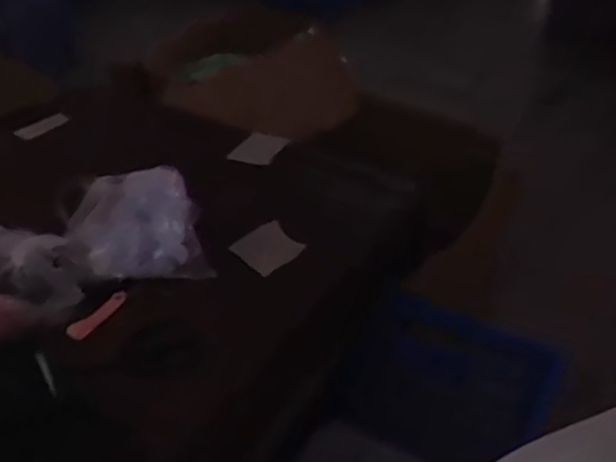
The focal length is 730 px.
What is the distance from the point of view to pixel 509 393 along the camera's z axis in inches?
55.92

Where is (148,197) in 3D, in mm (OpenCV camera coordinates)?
(-215, -45, 976)

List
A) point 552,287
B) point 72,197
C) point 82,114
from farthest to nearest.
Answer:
point 552,287 > point 82,114 > point 72,197

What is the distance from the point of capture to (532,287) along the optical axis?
170.2 cm

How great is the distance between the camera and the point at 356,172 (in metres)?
1.295

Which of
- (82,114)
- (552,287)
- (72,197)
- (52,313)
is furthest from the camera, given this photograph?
(552,287)

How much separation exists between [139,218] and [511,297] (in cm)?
103.3

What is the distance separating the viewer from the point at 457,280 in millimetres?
1621

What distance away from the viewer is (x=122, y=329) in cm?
93.3

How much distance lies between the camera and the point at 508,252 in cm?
160.4

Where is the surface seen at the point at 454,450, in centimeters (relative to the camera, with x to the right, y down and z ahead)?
(29.5, 44.2, 146.9)

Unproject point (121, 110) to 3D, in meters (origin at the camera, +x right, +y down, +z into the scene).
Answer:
(-0.346, -0.222, 1.336)

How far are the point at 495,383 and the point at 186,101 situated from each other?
2.669 feet

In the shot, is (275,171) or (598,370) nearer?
(275,171)

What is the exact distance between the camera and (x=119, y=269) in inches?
37.47

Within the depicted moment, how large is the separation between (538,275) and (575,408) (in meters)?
0.311

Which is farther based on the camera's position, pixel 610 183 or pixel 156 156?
pixel 610 183

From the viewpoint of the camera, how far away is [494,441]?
147.2 cm

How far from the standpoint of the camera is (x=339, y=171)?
1.286m

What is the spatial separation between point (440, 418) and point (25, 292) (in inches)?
33.43

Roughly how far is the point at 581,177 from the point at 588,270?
0.850 ft

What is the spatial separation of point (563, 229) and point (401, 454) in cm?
60.0
